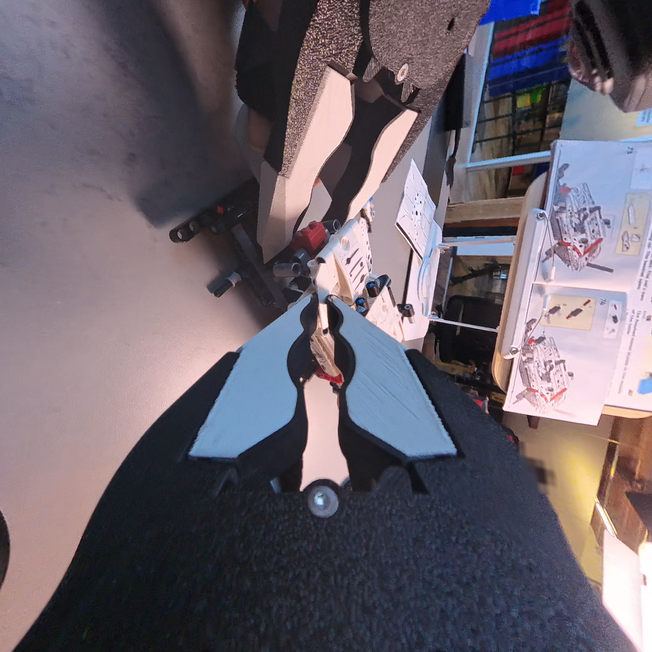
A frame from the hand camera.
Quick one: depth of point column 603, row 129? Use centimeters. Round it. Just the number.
290
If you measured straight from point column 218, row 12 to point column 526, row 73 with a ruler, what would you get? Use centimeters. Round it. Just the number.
520
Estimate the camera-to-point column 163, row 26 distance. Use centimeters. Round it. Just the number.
13
